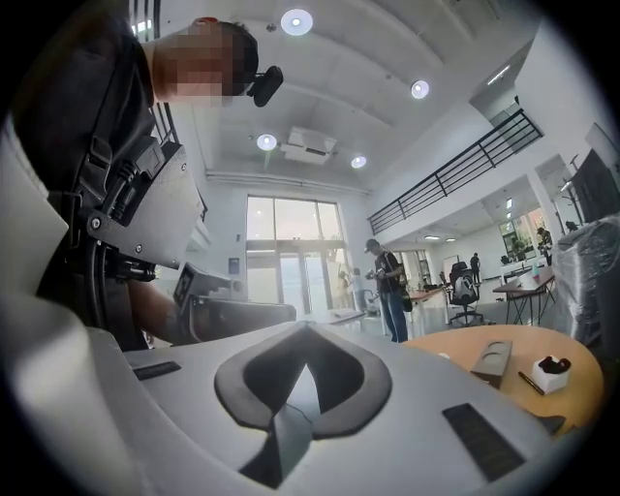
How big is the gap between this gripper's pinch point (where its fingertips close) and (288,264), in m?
6.15

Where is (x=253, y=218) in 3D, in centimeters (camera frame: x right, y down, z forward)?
(-243.5, -120.3, 606.5)

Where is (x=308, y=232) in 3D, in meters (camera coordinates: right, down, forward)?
(-0.033, -0.622, 6.900)

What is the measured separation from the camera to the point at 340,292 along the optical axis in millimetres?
6591

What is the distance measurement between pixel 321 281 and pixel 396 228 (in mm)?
4302

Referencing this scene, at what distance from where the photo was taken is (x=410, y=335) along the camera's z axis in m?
2.99

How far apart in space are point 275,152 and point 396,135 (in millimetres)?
5731

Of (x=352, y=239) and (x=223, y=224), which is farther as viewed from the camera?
(x=352, y=239)

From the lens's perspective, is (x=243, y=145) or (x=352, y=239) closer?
(x=243, y=145)

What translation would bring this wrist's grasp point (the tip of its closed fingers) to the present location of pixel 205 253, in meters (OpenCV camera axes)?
(-3.779, 0.215, 4.587)

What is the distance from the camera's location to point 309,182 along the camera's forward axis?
21.757 ft

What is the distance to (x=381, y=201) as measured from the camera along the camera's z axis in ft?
23.03

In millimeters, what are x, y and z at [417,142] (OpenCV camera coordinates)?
(4652, -4457, 4649)

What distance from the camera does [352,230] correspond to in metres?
7.36

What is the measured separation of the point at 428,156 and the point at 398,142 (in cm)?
170.5

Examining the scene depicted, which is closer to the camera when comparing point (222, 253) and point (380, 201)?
point (222, 253)

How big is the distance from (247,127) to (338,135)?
3885mm

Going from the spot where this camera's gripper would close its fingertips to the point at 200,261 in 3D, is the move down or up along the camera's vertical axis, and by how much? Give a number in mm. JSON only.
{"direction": "down", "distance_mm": 492}

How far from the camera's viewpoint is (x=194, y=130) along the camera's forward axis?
3180mm

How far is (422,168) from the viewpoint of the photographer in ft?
15.36

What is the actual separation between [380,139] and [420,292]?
679.7cm

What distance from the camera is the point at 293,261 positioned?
20.555ft

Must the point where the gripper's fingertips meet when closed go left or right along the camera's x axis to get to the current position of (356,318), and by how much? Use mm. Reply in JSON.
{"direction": "right", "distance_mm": 802}

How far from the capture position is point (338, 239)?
7.39m

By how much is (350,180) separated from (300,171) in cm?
299.9
